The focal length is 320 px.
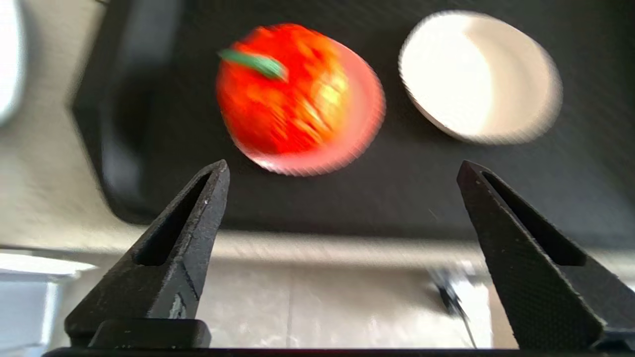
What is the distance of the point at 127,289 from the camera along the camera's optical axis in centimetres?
6.7

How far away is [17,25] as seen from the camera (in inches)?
9.25

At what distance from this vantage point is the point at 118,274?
71 mm

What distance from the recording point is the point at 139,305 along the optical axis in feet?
0.21

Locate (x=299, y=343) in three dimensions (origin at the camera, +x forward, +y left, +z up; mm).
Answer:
(958, 56, -499)

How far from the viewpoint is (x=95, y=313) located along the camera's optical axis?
62 millimetres

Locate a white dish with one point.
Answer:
[476,75]

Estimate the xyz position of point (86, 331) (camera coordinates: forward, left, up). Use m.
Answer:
(0.059, 0.043, -0.029)

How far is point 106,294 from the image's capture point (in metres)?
0.07

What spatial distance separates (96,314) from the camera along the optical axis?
6.2cm

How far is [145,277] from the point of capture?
0.07 metres

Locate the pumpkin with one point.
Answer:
[285,91]
